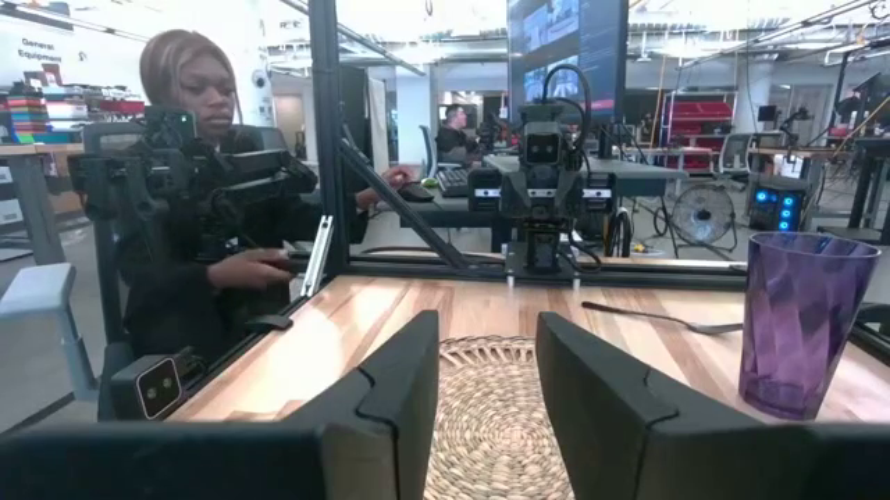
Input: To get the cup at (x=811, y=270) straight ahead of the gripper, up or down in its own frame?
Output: Down
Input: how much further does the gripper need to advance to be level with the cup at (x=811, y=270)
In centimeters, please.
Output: ~23.2 cm
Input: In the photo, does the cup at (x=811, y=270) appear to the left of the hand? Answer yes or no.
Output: No
